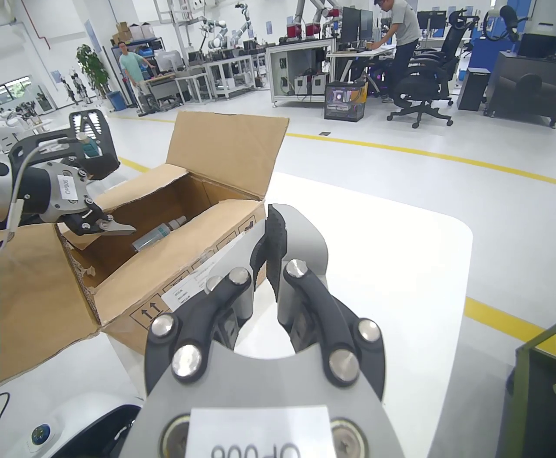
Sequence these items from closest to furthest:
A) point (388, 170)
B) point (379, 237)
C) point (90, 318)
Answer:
1. point (90, 318)
2. point (379, 237)
3. point (388, 170)

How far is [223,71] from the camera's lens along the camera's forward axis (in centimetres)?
454.0

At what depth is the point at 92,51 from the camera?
15.545 feet

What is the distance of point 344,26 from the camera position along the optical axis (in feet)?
7.743

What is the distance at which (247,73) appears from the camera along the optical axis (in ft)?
15.667

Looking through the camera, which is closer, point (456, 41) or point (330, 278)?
point (330, 278)

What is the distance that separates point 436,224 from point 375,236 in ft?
0.450

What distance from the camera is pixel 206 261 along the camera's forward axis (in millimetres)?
266

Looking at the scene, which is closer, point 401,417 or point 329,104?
point 401,417

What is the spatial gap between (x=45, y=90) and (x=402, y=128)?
7766 millimetres

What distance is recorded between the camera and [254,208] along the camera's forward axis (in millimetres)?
305

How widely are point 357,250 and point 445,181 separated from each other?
1.664 metres

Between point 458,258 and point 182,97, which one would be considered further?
point 182,97

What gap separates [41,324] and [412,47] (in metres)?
3.971

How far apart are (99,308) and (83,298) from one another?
0.065ft

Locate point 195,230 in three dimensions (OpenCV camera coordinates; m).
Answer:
(-0.105, 0.011, 0.308)

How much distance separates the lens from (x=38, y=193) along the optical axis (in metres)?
0.235

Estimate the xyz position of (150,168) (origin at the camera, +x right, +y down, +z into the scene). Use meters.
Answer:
(-1.377, -0.649, 2.465)

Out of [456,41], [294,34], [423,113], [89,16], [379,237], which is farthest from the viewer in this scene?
[89,16]

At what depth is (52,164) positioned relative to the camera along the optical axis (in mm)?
258

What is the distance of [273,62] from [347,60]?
1243 millimetres

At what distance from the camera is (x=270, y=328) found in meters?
0.327

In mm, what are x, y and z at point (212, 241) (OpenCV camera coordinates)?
(-70, 25, 268)
